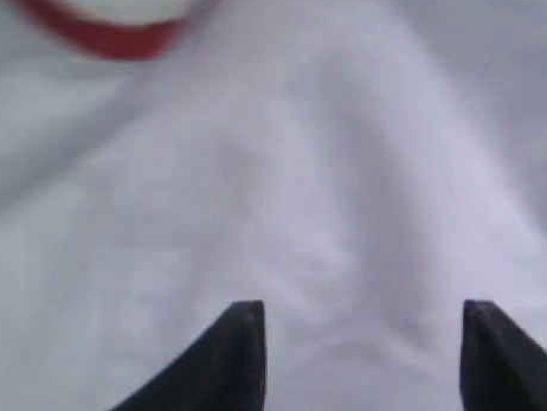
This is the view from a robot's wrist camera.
How far must I translate sideways so my jaws align with the white T-shirt at column 404, row 124?

1.3 centimetres right to line up with the white T-shirt at column 404, row 124.

Please estimate how far the white T-shirt at column 404, row 124 lies ahead of the gripper tips along its pointing axis.

8.2 centimetres forward.

